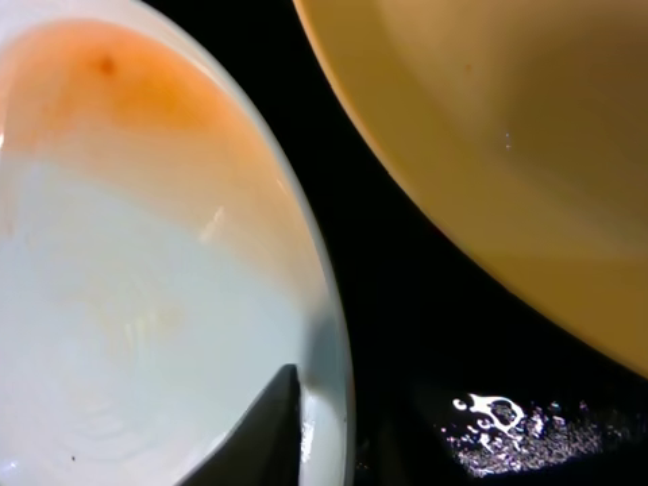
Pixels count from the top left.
depth of the point at (289,203):
10.2 centimeters
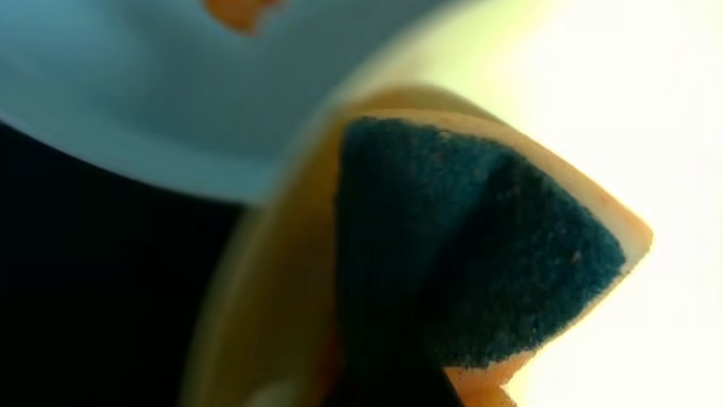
depth of the point at (235,77):
11.3 centimeters
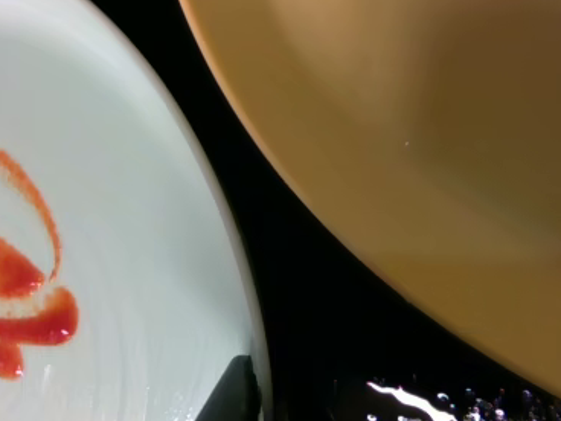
depth of the point at (331,14):
8.2 centimeters
